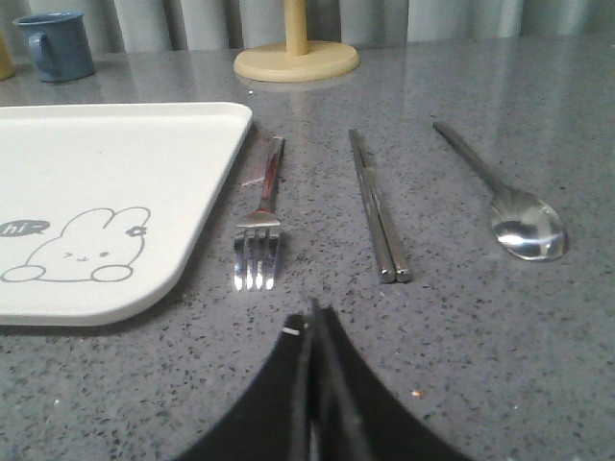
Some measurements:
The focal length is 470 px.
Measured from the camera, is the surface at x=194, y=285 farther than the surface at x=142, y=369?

Yep

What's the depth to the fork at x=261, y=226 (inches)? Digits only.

9.7

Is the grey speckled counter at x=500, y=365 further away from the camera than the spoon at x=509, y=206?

Nope

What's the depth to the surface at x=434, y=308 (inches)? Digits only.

8.1

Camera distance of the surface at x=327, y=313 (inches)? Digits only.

4.5

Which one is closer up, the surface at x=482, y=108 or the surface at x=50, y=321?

surface at x=50, y=321

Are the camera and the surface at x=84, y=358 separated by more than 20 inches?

Nope

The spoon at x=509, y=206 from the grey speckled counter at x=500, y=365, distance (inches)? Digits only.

4.6

